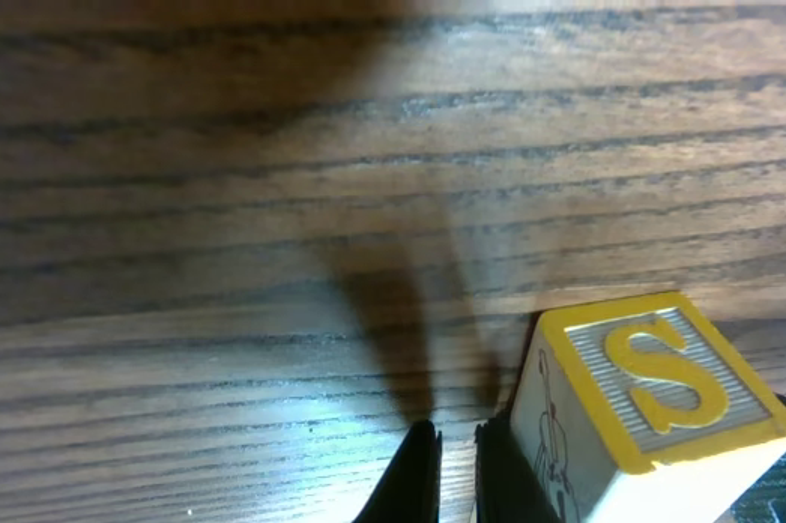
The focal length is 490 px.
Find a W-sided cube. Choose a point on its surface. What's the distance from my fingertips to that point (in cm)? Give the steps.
Where the fingertips would meet: pixel (447, 444), depth ≈ 9.5 cm
W-sided cube: pixel (654, 427), depth ≈ 6.6 cm
Ahead = object depth - fingertip depth = 6.6 - 9.5 = -2.9 cm
Right of the fingertips ≈ 2.8 cm
Down from the fingertips ≈ -1.2 cm
Distance = √(ahead² + right² + down²) = √((-2.9)² + 2.8² + (-1.2)²) = 4.2 cm
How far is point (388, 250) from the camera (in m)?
0.065
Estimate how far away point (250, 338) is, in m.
0.069
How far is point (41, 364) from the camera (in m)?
0.063
